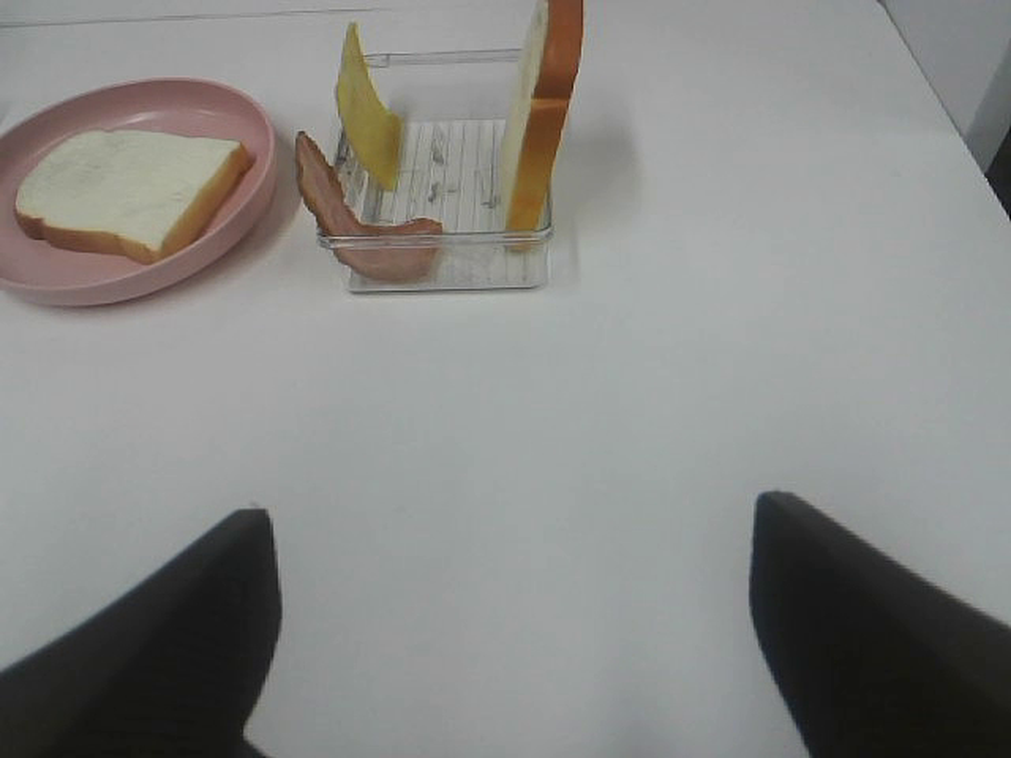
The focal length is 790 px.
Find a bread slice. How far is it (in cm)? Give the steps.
Position in the image: (131, 193)
Edges: (22, 182), (218, 205)
Size in the image = sqrt((218 - 22)^2 + (205 - 182)^2) = 197 px
Real size ≈ 13.1 cm
Distance from the camera = focal length * real size / size in the image = 790 * 13.1 / 197 = 52.5 cm
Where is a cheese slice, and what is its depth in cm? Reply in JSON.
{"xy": [373, 130], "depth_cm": 53.1}
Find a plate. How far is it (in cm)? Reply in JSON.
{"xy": [48, 275], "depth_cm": 49.1}
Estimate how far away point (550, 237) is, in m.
0.50
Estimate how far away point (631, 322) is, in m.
0.45
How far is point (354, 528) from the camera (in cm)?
37.9
